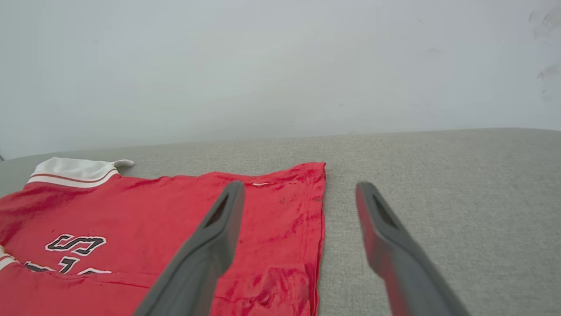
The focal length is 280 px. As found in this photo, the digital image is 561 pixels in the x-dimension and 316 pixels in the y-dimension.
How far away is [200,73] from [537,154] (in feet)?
1.889

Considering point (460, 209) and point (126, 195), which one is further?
point (126, 195)

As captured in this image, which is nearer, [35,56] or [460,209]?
[460,209]

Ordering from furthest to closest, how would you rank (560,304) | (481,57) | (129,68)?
(129,68)
(481,57)
(560,304)

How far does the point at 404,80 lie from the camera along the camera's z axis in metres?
0.522

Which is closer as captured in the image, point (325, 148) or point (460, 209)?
point (460, 209)

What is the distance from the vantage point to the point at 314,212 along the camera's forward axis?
272mm

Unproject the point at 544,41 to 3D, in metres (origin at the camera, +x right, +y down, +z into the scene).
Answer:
(0.444, -0.197, 0.441)

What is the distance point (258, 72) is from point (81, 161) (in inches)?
13.27

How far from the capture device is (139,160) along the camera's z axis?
1.491ft

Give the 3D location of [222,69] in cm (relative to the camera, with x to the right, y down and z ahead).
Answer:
(-11.7, -17.7, 58.1)

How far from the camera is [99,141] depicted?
75.9cm

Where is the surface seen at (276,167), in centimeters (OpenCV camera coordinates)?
(-0.5, 1.2, 36.4)

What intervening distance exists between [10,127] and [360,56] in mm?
967

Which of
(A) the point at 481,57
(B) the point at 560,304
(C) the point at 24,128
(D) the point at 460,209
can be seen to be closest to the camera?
(B) the point at 560,304

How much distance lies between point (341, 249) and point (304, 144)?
209mm

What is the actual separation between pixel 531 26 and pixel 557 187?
1.084 ft

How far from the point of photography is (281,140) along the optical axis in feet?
1.464

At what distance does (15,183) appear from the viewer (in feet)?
1.504

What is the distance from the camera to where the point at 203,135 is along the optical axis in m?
0.677

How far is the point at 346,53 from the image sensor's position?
0.517 meters

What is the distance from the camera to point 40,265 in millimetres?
280

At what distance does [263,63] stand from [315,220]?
1.265 feet
